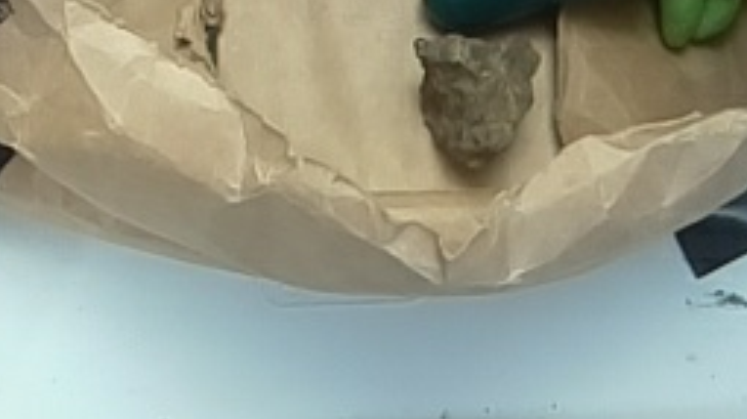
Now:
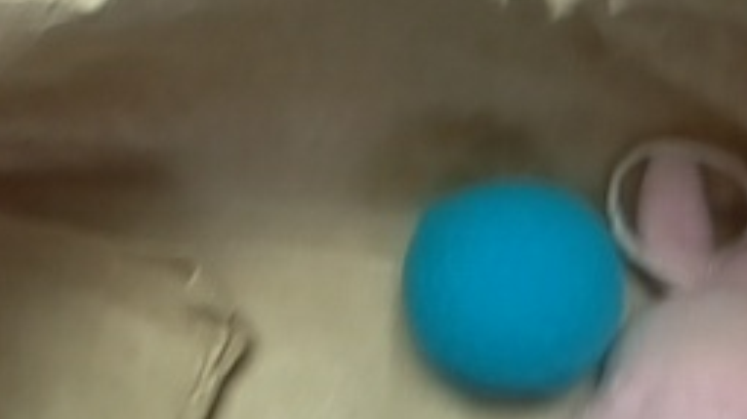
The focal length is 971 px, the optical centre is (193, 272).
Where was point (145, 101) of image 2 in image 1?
out of view
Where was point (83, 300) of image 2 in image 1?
out of view
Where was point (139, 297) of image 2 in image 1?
out of view
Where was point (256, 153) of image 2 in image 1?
out of view
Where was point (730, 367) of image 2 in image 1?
out of view
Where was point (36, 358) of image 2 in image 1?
out of view
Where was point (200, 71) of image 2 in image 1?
out of view
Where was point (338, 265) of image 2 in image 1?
out of view
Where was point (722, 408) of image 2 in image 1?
out of view
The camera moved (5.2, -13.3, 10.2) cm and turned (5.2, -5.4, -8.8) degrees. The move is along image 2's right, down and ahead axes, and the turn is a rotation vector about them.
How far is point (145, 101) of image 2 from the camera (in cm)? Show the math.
Match in image 1: out of view, so can't triangulate
Depth ≈ 20.0 cm
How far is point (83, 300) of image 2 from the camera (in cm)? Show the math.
Match in image 1: out of view, so can't triangulate
Depth ≈ 20.6 cm
